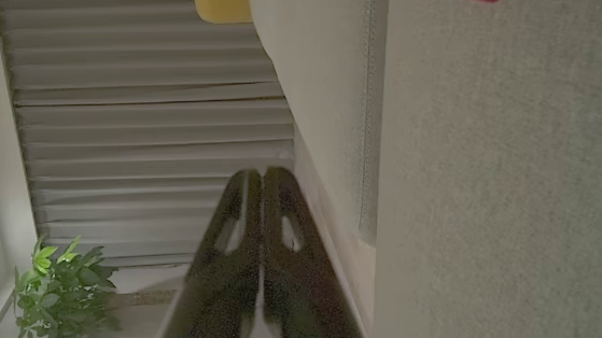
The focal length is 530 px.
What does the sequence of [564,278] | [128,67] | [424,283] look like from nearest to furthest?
[564,278] < [424,283] < [128,67]

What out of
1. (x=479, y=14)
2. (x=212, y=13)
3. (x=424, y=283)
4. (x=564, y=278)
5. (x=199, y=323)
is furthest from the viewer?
(x=212, y=13)

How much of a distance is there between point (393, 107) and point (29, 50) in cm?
379.6

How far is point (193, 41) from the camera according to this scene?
3637 mm

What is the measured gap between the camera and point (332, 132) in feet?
2.32

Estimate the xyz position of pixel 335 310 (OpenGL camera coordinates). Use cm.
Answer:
(0.4, -1.8, -7.1)

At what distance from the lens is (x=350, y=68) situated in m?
0.63

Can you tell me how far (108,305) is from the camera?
11.609 ft

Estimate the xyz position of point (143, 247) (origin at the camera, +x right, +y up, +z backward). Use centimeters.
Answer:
(-126.9, -63.0, -423.1)

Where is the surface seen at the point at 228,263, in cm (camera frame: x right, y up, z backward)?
(-1.1, -1.4, -7.9)

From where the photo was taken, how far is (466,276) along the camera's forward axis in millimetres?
253

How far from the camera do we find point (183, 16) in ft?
11.69

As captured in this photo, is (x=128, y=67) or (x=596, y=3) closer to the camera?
(x=596, y=3)

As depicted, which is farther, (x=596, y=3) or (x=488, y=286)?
(x=488, y=286)

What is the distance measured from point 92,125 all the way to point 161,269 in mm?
1305

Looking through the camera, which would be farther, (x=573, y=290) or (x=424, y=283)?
(x=424, y=283)

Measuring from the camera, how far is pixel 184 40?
3.62 metres

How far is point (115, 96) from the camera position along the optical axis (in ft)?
12.21

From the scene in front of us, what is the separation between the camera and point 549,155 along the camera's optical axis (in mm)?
188

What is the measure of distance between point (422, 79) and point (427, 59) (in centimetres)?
1.2

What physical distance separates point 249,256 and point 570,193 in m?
0.14

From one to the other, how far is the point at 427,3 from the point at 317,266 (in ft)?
0.80

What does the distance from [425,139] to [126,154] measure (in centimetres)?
386.8
